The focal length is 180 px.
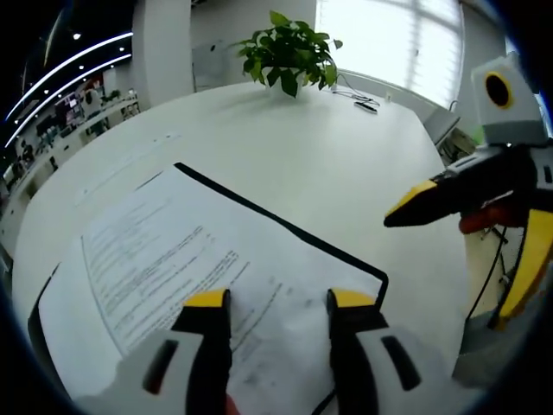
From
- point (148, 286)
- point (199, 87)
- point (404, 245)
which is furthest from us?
point (199, 87)

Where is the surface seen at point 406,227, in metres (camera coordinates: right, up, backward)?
(0.155, -0.025, -0.181)

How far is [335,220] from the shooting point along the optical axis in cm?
18.7

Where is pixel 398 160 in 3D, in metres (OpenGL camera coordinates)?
(0.245, 0.096, -0.304)

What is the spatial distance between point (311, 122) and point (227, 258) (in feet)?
1.26

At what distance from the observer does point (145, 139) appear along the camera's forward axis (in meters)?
0.35

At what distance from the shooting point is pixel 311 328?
0.10 metres

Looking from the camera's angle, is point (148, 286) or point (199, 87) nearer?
point (148, 286)

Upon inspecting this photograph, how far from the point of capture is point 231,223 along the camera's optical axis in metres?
0.17

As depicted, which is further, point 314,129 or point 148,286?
point 314,129

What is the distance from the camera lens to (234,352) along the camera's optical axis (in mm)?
87

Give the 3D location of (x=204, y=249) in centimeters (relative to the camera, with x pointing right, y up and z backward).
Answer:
(-6.3, -3.6, -14.4)

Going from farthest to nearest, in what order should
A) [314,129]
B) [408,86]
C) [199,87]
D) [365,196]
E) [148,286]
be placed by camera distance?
1. [199,87]
2. [408,86]
3. [314,129]
4. [365,196]
5. [148,286]

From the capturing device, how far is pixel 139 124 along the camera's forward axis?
0.46m

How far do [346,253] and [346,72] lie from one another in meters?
2.28

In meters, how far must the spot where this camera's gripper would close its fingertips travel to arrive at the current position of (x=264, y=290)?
0.01

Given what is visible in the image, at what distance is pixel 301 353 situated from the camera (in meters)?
0.09

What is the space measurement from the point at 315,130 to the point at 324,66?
1.288 ft

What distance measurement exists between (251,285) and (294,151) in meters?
0.23

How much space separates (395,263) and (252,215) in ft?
0.49

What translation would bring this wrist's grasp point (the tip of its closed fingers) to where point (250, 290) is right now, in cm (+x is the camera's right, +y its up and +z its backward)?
(-2.4, -0.2, -0.5)

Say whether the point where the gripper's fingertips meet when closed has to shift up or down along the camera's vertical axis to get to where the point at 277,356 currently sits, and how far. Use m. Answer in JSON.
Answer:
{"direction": "down", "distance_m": 0.036}

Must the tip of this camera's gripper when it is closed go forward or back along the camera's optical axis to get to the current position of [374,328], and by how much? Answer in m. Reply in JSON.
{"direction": "back", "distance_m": 0.062}

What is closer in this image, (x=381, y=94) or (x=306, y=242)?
(x=306, y=242)

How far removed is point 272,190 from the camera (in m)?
0.21

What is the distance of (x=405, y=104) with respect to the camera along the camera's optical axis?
1402 mm

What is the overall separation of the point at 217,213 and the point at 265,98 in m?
0.60
